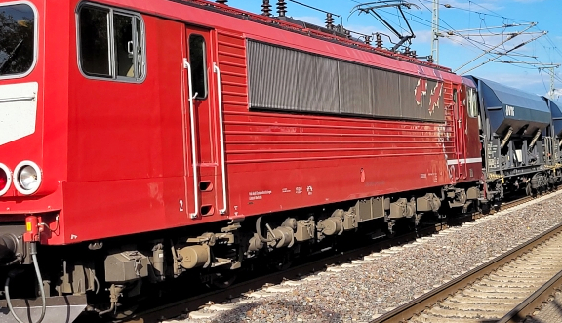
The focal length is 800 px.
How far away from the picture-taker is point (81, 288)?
26.6ft

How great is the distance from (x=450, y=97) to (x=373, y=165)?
5784mm

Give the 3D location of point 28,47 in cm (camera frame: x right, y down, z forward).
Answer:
(-236, -107, 760)

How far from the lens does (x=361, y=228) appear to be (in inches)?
692

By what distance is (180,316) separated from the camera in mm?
9699

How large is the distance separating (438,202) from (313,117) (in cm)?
689

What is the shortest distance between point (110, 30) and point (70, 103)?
1.05 m

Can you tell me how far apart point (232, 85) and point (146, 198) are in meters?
2.36

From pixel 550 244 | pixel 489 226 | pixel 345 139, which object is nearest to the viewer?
pixel 345 139

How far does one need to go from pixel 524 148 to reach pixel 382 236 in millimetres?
14952

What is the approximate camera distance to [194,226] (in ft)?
32.0

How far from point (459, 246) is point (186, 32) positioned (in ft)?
28.7

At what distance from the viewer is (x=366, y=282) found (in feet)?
39.5

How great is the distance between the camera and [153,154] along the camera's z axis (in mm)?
8610

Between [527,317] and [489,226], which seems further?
[489,226]

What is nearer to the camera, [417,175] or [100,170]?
[100,170]

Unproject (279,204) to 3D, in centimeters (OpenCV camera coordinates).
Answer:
(-2, 60, 1132)

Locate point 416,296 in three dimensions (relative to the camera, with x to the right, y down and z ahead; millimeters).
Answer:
(1898, 1889, 11225)

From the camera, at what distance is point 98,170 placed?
780 cm

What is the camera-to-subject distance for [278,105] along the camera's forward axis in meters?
11.4

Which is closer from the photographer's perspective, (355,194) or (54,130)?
(54,130)

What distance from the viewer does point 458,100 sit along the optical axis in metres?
20.2

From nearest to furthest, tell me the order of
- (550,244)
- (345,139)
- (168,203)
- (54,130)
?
1. (54,130)
2. (168,203)
3. (345,139)
4. (550,244)
